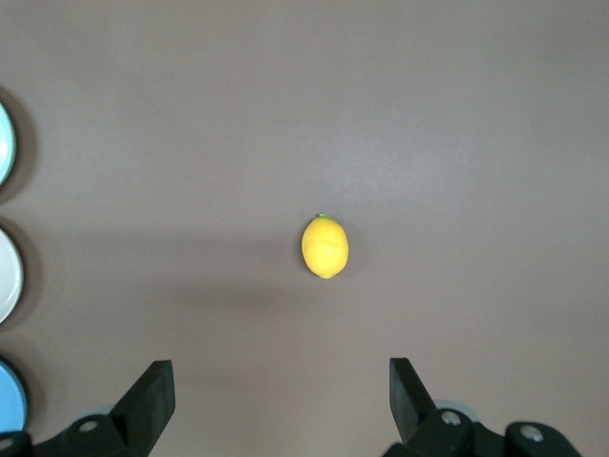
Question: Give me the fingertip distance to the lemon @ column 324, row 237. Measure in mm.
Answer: 346mm

